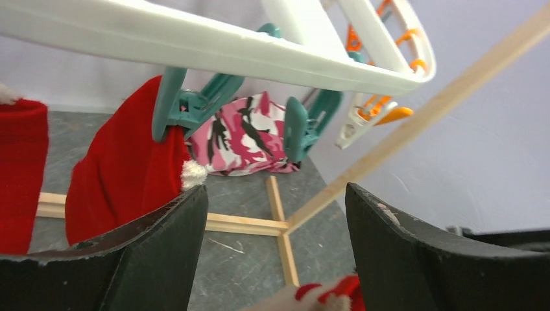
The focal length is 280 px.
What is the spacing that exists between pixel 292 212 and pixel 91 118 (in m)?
0.446

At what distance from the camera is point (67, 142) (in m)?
0.452

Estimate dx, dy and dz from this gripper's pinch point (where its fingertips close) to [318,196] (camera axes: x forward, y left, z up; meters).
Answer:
(0.341, -0.071, -0.052)

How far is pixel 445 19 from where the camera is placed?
0.610 meters

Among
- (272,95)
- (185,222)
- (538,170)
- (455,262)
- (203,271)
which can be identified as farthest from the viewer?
(272,95)

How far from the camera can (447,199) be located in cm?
61.8

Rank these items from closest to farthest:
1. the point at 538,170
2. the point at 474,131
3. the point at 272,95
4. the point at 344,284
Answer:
the point at 344,284, the point at 538,170, the point at 474,131, the point at 272,95

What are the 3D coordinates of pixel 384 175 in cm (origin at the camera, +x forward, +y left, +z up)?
(71.4, -26.9, -4.8)

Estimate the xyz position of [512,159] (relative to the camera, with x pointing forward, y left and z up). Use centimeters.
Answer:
(53.8, -45.2, -0.7)

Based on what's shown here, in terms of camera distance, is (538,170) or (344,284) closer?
(344,284)

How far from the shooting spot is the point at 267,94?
27.14 inches

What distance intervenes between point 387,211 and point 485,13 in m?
0.670

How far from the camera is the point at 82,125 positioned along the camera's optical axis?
19.18 inches

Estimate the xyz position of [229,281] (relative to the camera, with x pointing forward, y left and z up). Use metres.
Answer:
(0.460, 0.083, -0.207)

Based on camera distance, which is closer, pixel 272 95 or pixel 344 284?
pixel 344 284

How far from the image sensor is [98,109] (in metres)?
0.523

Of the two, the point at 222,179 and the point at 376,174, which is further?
the point at 376,174

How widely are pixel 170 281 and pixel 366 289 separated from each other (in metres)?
0.076

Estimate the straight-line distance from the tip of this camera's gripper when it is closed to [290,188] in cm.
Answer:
55.2

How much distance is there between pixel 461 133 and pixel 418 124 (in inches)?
12.08

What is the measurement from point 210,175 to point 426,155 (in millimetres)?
489

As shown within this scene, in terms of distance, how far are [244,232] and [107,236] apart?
18.39 inches

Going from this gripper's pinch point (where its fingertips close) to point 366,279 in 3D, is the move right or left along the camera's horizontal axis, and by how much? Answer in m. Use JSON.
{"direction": "right", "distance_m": 0.037}

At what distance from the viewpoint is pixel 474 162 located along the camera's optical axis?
1.909 feet

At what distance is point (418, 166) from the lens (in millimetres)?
659

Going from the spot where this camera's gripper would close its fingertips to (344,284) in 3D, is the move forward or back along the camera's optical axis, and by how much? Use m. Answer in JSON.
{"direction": "forward", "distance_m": 0.021}

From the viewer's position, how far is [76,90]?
1.627ft
